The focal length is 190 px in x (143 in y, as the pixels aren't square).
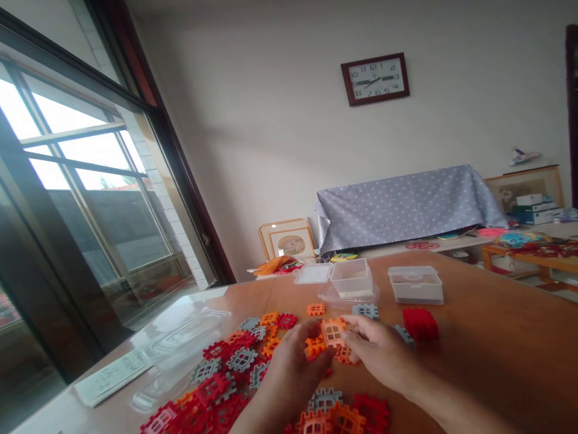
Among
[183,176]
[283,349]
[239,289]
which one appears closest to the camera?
[283,349]

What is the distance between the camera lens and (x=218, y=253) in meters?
1.729

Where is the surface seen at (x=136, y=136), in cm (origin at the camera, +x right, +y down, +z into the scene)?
(-112.0, -78.8, 159.1)

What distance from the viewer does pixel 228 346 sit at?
1.598 ft

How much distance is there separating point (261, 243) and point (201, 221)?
1.935ft

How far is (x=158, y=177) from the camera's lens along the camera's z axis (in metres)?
1.667

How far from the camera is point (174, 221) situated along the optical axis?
173.6 centimetres

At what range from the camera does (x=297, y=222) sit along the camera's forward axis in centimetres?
176.9

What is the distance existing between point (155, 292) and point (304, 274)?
198.3 centimetres

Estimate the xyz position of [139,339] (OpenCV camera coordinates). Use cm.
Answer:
(-50.8, 55.6, 69.4)

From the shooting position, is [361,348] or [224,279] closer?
[361,348]

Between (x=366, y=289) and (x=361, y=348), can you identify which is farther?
(x=366, y=289)

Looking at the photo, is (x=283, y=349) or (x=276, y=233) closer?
(x=283, y=349)

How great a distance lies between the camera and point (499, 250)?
48.32 inches

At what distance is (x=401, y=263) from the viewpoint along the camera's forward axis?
761 mm

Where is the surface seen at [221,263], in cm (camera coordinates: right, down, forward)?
(-57.8, 54.6, 172.8)

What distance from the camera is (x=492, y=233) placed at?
134.2 cm

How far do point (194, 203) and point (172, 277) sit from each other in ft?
3.608

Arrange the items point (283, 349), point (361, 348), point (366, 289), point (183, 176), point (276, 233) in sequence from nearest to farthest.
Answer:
point (361, 348)
point (283, 349)
point (366, 289)
point (183, 176)
point (276, 233)

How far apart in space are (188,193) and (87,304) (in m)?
1.045

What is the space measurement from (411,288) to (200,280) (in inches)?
73.05

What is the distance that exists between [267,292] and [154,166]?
1604 mm

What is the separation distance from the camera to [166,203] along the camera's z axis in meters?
1.706
